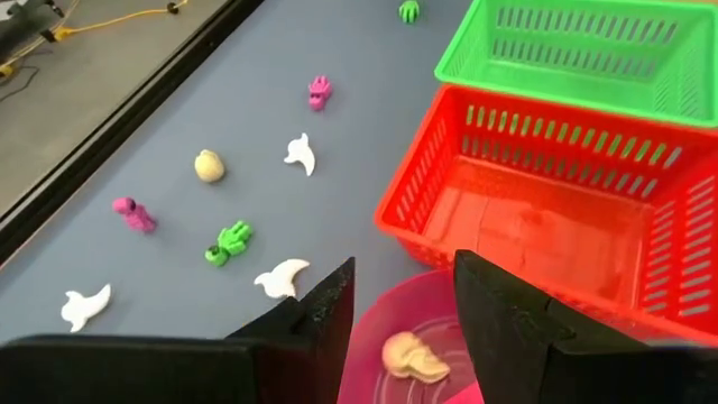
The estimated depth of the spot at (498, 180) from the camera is 24.9 centimeters.
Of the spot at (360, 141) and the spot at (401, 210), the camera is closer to the spot at (401, 210).
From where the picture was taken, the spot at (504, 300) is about 7.3 centimeters away.
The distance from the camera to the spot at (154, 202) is 29.3 centimeters.
